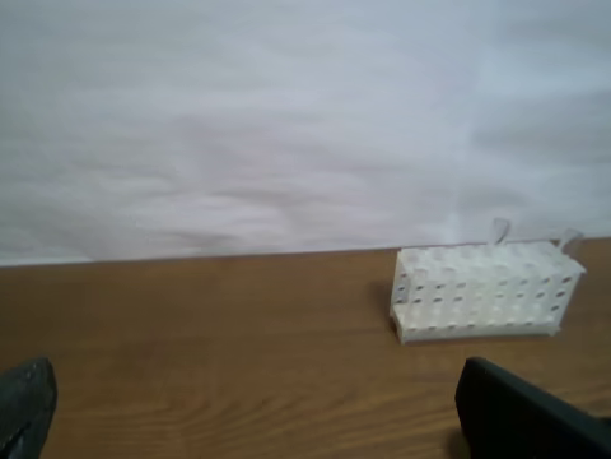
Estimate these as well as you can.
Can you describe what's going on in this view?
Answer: A white holder full of holes sits on the right side of a brown wooden-looking table, with a couple of clear pieces sticking up from its top. Behind it hangs a plain, slightly wrinkled white backdrop. Dark gripper fingers poke in at the lower left and lower right.
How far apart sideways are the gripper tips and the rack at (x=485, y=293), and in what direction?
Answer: 9.5 inches right.
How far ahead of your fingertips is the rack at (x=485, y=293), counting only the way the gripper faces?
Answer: 11.8 inches.
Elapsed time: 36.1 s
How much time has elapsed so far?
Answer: 36.1 seconds
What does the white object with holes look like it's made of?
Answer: It looks like it's made of white plastic.
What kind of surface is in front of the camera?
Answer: A brown wood-grain tabletop
